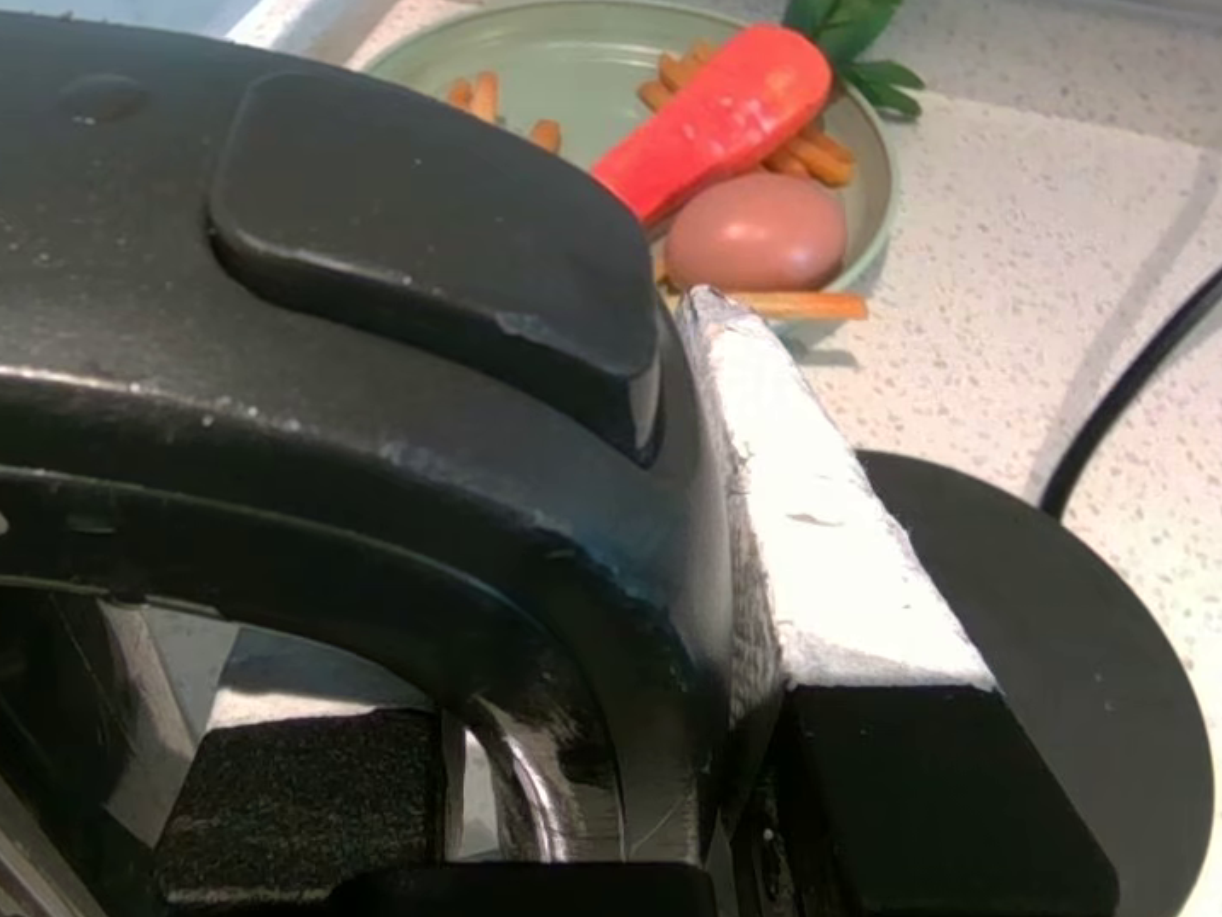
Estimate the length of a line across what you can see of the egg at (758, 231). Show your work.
Actual size: about 5.4 cm
Edges: (667, 231), (846, 231)
Size in the image = 846 - 667 = 179 px
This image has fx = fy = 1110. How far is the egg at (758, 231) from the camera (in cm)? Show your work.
Depth = focal length * actual size / size in the image = 1110 * 5.4 / 179 = 33.5 cm
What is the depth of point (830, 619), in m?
0.083
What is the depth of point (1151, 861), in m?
0.230
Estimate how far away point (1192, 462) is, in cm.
31.7
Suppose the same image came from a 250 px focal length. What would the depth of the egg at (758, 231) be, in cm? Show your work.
Depth = focal length * actual size / size in the image = 250 * 5.4 / 179 = 7.5 cm
